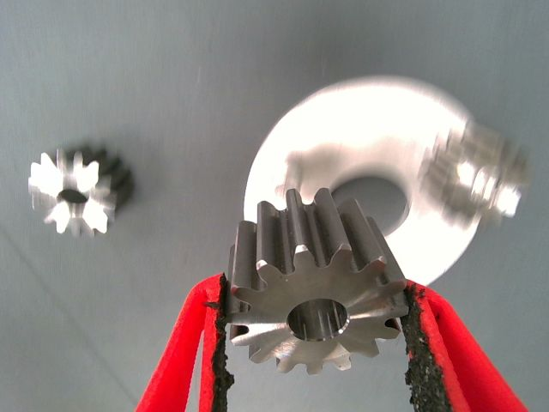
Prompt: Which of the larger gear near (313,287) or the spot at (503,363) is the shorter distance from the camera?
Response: larger gear near (313,287)

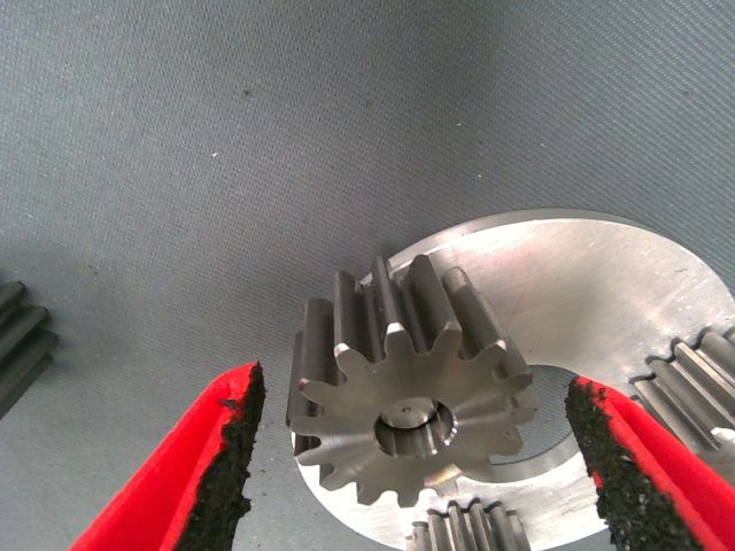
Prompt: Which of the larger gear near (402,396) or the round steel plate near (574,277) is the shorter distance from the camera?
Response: larger gear

